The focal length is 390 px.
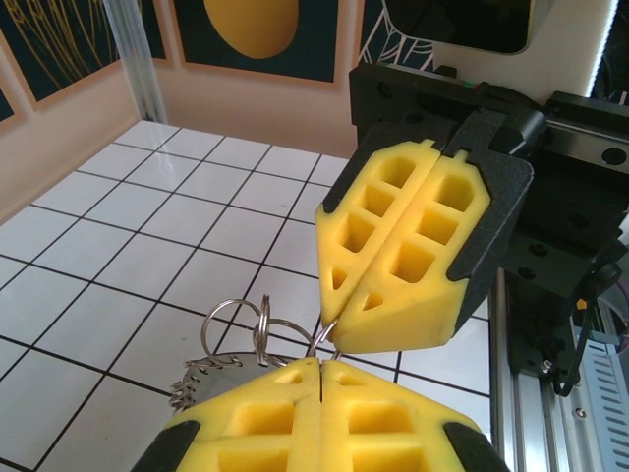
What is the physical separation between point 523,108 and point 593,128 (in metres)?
0.022

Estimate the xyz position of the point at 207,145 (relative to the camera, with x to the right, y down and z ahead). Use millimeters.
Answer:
(-203, -180, 752)

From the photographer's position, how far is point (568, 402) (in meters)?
0.403

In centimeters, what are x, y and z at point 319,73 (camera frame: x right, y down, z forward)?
(1.3, -30.1, 70.9)

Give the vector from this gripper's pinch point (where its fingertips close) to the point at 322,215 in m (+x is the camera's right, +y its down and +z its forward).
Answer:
(0.002, -0.041, 0.030)

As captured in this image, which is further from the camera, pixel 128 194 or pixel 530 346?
pixel 128 194

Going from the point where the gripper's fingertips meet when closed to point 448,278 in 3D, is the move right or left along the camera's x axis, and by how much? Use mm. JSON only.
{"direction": "right", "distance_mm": 34}

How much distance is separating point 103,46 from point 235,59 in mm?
246

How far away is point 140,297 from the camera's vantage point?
1.605 ft

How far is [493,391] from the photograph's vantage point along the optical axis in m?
0.412

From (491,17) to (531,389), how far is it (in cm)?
42.3

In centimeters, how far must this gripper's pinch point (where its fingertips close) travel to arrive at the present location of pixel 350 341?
2.1

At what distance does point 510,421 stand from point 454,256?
1.223ft

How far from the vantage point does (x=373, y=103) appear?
5.86 inches

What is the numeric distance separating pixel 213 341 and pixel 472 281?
39.4 cm

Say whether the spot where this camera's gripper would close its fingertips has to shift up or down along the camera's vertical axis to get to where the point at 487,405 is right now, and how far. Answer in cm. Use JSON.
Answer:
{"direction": "down", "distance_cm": 13.9}

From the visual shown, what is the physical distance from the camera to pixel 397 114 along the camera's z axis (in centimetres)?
14.6

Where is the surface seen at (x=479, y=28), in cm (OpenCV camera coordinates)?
(4.8, -6.1, 11.1)

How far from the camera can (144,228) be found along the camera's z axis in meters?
0.581

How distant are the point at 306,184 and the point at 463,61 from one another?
537mm

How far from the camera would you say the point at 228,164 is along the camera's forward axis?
2.318 ft

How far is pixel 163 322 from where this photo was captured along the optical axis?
465 millimetres

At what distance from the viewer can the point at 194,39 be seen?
74.2 cm

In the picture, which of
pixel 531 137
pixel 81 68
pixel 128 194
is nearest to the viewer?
pixel 531 137

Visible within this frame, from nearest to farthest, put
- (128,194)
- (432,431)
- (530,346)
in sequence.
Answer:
(432,431) → (530,346) → (128,194)

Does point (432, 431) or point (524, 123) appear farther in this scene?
point (524, 123)

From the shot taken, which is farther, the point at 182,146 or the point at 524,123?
the point at 182,146
